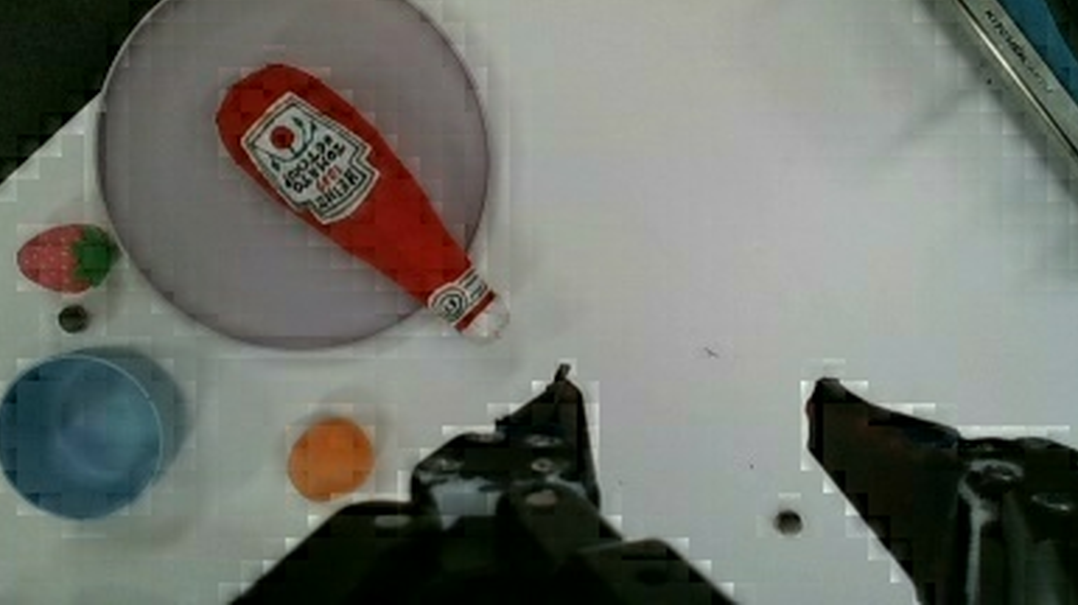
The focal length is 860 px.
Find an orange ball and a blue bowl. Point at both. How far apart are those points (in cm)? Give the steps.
Orange ball: pixel (329, 460), depth ≈ 52.2 cm
Blue bowl: pixel (79, 429), depth ≈ 53.3 cm
Offset across the image ≈ 15.6 cm
Depth offset = 53.3 - 52.2 = 1.1 cm
Distance = sqrt(offset across the image^2 + depth offset^2) = sqrt(15.6^2 + 1.1^2) = 15.6 cm
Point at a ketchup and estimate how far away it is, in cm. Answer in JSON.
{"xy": [345, 191], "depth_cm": 48.7}
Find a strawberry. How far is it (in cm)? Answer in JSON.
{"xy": [63, 259], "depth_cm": 50.9}
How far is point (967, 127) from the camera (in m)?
0.549
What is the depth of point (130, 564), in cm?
53.8
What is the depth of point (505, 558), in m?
0.101
